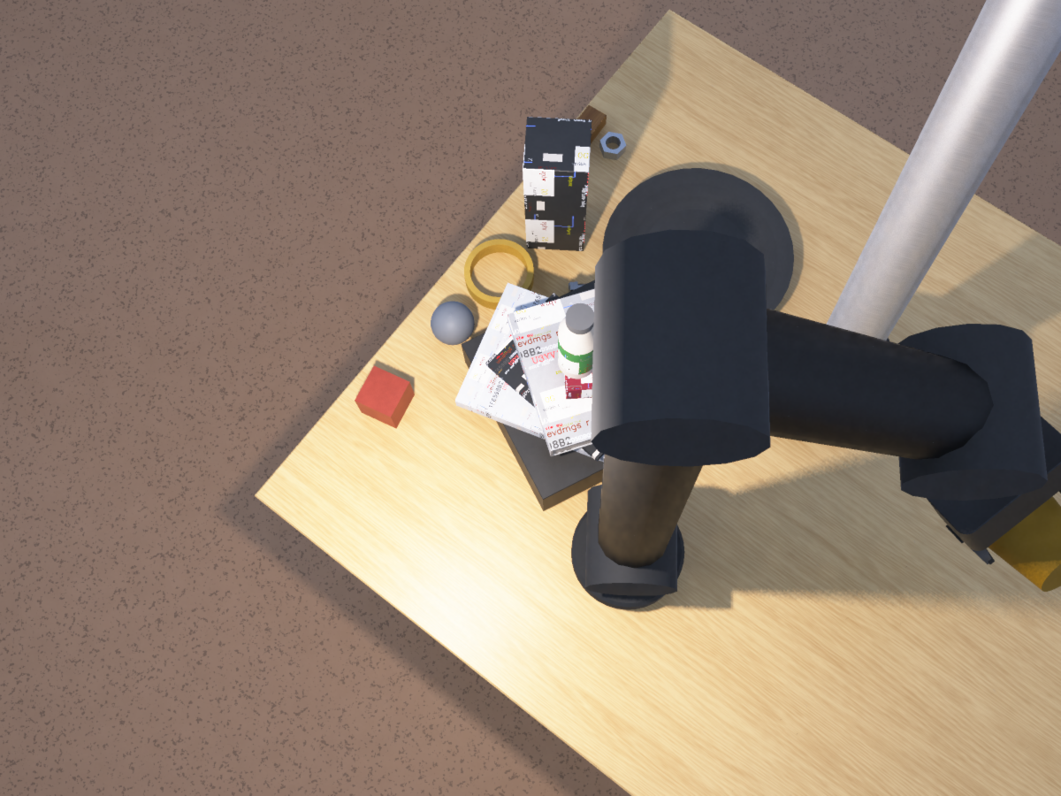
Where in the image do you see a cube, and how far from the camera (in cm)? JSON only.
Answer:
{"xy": [385, 397], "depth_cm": 131.2}

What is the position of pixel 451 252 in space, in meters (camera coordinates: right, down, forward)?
(-0.173, -0.318, 2.306)

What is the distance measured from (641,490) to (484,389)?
494mm

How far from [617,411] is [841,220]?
958 millimetres

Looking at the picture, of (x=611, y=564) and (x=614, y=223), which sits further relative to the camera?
(x=614, y=223)

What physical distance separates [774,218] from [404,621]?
1099 mm

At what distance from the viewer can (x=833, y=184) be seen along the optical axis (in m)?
1.45

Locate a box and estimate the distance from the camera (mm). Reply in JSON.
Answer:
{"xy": [556, 182], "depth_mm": 1254}

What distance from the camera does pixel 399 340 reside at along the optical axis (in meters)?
1.39

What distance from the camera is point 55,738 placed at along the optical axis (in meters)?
2.01

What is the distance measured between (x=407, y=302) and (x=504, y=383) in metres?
1.04

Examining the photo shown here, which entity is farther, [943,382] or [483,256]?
[483,256]

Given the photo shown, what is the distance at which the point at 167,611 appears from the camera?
207.7cm

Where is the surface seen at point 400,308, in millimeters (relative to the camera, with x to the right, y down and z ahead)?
(-280, -193, 2268)

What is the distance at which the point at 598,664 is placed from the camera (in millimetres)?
1257

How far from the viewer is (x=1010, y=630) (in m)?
1.26

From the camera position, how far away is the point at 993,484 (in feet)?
2.61

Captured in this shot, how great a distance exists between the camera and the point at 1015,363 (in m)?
0.79
